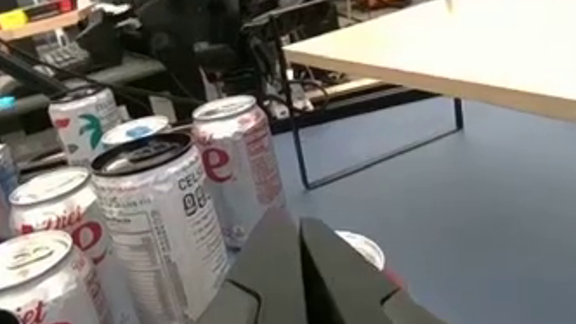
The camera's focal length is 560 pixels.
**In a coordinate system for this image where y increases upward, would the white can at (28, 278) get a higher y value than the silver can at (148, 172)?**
no

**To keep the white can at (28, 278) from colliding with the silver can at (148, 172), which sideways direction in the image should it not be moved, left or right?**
right

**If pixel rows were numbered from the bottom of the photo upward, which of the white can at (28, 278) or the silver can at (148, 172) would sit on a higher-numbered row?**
the silver can

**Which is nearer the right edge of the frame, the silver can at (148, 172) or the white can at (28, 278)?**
the silver can

